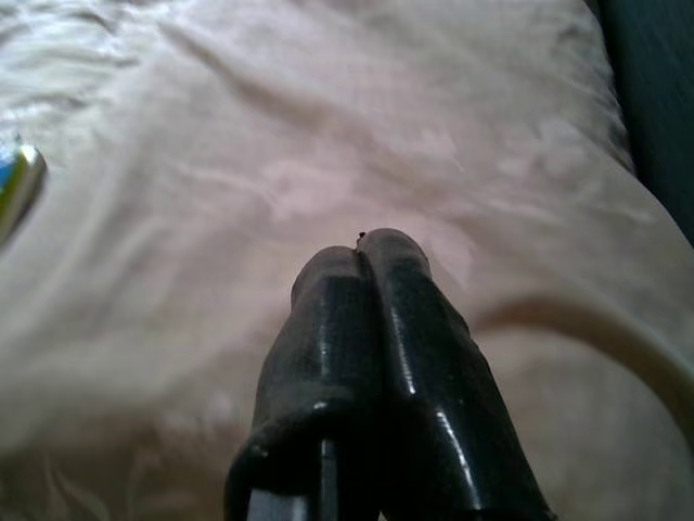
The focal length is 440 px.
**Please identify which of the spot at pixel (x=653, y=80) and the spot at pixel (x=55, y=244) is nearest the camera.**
the spot at pixel (x=55, y=244)

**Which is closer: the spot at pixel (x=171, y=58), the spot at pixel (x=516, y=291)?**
the spot at pixel (x=516, y=291)

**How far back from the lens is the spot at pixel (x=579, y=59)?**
about 27.6 centimeters

